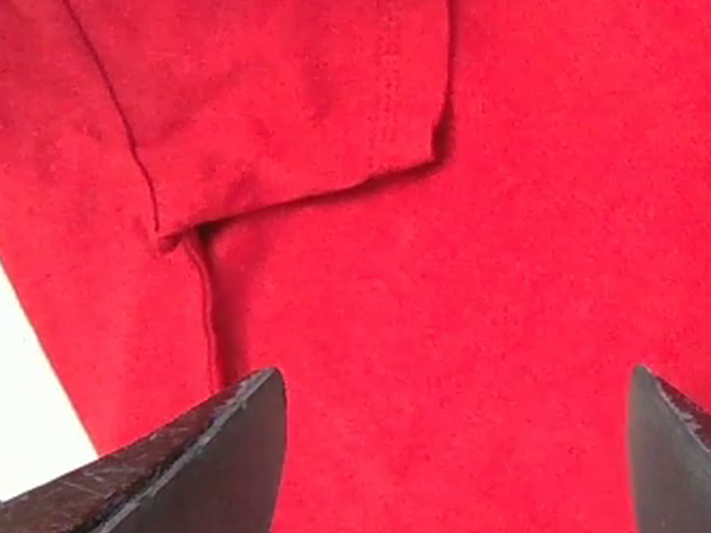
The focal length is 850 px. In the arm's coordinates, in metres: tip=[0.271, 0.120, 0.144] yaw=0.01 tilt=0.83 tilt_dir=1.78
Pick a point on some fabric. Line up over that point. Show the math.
Fabric: pixel (452, 99)
Spot straight below the gripper: (553, 318)
Error right in the picture: about -0.033 m
Error up in the picture: about 0.071 m
Picture right, in the arm's axes = (cos(yaw), sin(yaw)) = (cos(0.01), sin(0.01)) = (1.000, 0.010)
Picture up, in the arm's axes = (-sin(yaw), cos(yaw)) = (-0.010, 1.000)
Move = error right * picture right + error up * picture up = -0.033 * (1.000, 0.010) + 0.071 * (-0.010, 1.000) = (-0.034, 0.071) m
Goal = tip + move = (0.271, 0.120) + (-0.034, 0.071) = (0.237, 0.191) m
Distance to move = sqrt((-0.034)^2 + 0.071^2) = 0.079 m
Already lined up (within 0.02 m)? 0.079 >= 0.02, so no
